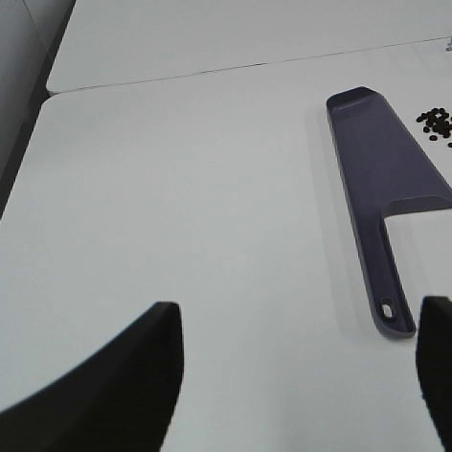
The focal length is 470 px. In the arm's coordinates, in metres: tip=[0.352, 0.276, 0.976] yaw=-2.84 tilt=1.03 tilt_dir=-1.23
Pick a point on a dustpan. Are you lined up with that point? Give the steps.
Dustpan: at (375, 173)
Spot straight below the gripper: below the picture
Gap right in the picture ≈ 0.078 m
Gap up in the picture ≈ 0.301 m
Picture right, in the arm's axes = (cos(yaw), sin(yaw)) = (cos(-2.84), sin(-2.84)) = (-0.955, -0.297)
Picture up, in the arm's axes = (-sin(yaw), cos(yaw)) = (0.297, -0.955)
Move = gap right × picture right + gap up × picture up = 0.078 × (-0.955, -0.297) + 0.301 × (0.297, -0.955) = (0.015, -0.311) m
New position = tip + move = (0.352, 0.276) + (0.015, -0.311) = (0.367, -0.035) m
Distance to move = √(0.015² + (-0.311)²) = 0.311 m
Lined up (within 0.02 m)? 0.311 ≥ 0.02, so no
